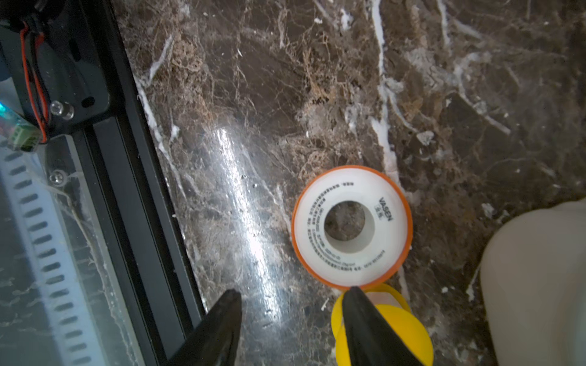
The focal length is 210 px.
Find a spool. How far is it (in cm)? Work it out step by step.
Position in the image: (361, 262)
Endpoints: (291, 227), (412, 227)
Apparent size = 412 - 291 = 121 px
Actual size ≈ 7.1 cm
Distance from the camera = focal length × actual size / apparent size = 210 × 7.1 / 121 = 12.3 cm
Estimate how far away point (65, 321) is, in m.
0.166
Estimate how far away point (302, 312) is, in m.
0.155
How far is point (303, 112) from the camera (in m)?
0.147
